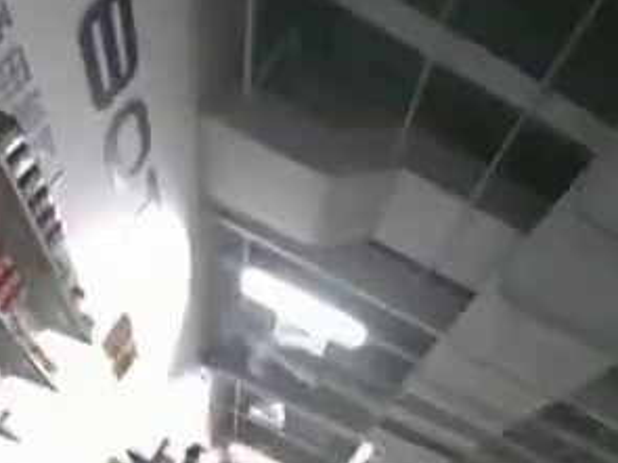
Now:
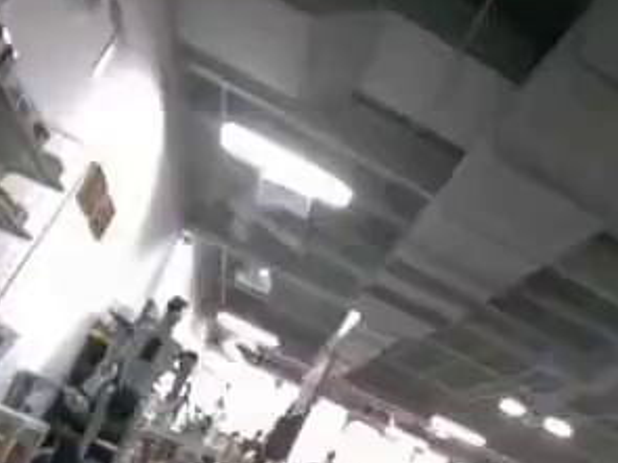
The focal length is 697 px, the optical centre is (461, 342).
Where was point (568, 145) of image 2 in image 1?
[575, 290]
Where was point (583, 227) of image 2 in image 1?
[592, 363]
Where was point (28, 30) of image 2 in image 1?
[75, 203]
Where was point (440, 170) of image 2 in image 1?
[452, 310]
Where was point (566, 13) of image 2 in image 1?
[567, 170]
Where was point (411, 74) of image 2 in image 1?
[423, 225]
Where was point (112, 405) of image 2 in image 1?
out of view
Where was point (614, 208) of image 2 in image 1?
out of view
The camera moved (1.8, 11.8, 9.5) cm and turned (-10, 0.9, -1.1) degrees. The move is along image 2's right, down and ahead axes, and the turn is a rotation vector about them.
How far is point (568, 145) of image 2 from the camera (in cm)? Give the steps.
Match in image 1: (575, 290)
Lens distortion: small
With the camera's turn undone = (575, 290) rotated by (10, -0.9, 1.1) degrees = (569, 167)
Shift in y = 167 - 145 = 22 px
Pixels from centre = 167 - 342 = -175 px
Depth = (focal length * move down - pixels from centre * move ahead) / shift = (697 * 11.8 - (-175) * 9.5) / 22 = (8224.6 - (-1662.5)) / 22 = 9887.1 / 22 = 449.4 cm
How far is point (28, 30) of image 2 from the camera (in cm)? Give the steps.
Match in image 1: (75, 203)
Lens distortion: too large to triangulate
Depth by eye ~ 344.8 cm
